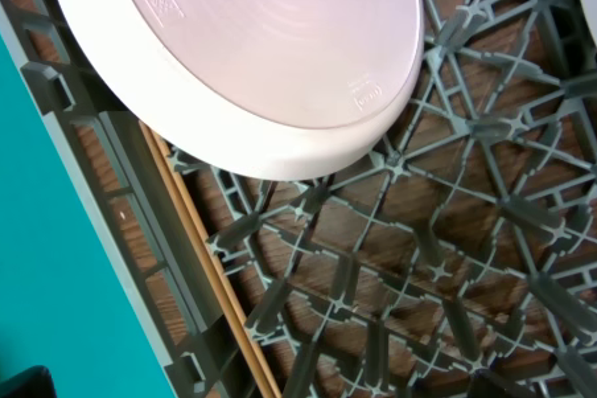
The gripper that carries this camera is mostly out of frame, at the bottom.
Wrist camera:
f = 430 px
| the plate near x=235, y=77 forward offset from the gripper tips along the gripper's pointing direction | 100 millimeters |
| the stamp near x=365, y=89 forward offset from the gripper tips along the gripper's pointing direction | 129 millimeters |
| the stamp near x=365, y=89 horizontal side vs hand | Right |
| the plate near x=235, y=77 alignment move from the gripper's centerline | 9 millimeters left and 58 millimeters up |
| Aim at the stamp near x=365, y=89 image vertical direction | Up |
